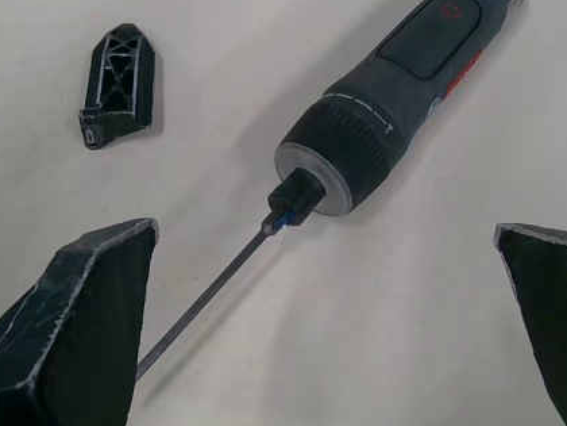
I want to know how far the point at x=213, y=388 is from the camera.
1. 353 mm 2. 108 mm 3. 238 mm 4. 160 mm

4

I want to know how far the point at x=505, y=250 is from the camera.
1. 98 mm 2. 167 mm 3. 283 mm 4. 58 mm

1

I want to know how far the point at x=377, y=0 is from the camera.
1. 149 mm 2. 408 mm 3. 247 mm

3

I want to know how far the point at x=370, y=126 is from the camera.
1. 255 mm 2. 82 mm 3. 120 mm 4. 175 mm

4

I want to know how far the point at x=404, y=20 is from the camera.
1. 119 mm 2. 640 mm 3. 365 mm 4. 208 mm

4

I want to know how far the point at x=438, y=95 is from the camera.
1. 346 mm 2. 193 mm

2

